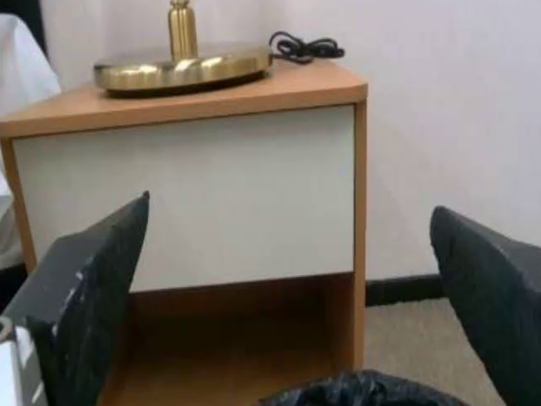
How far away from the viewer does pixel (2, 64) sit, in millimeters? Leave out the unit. 647
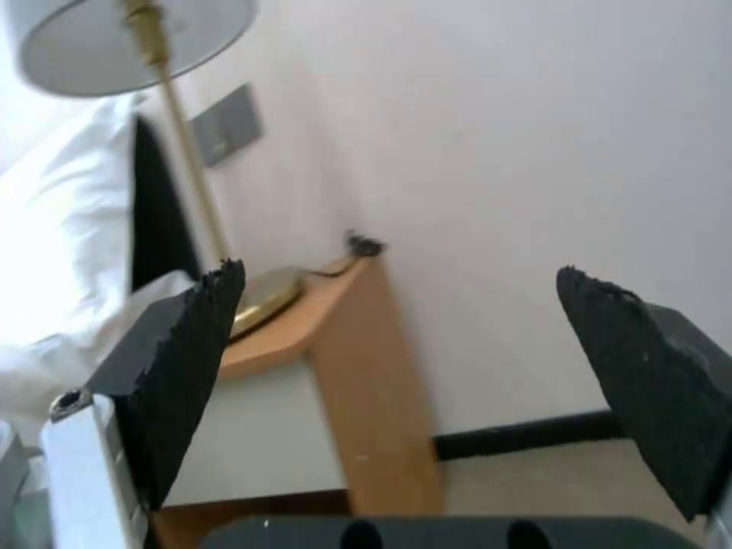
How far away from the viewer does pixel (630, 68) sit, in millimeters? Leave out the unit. 608
